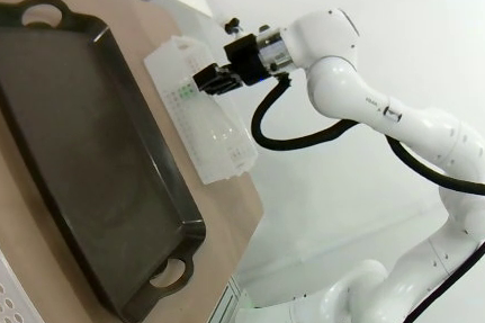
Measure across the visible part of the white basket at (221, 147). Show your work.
Real size ≈ 27.8 cm
Opposite edges: (169, 41), (234, 176)
Size in pixels = sqrt((234 - 169)^2 + (176 - 41)^2) = 150 px
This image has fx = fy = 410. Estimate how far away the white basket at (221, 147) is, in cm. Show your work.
Distance from the camera = focal length * real size / size in pixels = 410 * 27.8 / 150 = 76.0 cm
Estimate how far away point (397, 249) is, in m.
1.649
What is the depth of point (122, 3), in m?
0.714
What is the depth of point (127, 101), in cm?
60.0
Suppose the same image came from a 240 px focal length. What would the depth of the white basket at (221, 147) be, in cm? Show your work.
Distance from the camera = focal length * real size / size in pixels = 240 * 27.8 / 150 = 44.5 cm
